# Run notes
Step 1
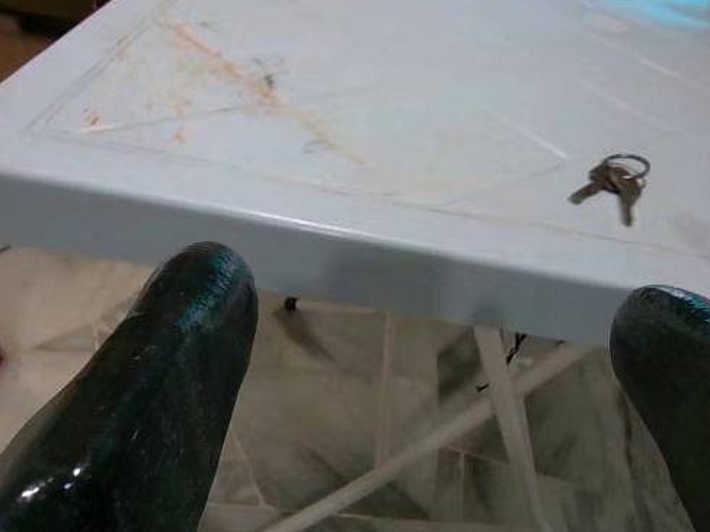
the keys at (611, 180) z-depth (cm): 33
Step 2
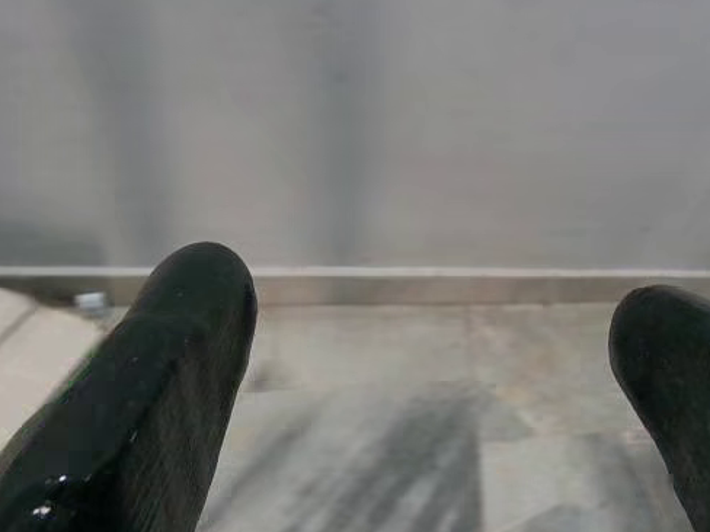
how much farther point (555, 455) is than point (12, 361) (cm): 20
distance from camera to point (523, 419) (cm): 99
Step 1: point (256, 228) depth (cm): 26
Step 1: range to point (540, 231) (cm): 28
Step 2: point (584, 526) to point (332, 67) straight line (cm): 77
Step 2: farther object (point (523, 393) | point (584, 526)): point (523, 393)
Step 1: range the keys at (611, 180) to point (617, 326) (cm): 25
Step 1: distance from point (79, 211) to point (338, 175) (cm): 12
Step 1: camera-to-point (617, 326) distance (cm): 10
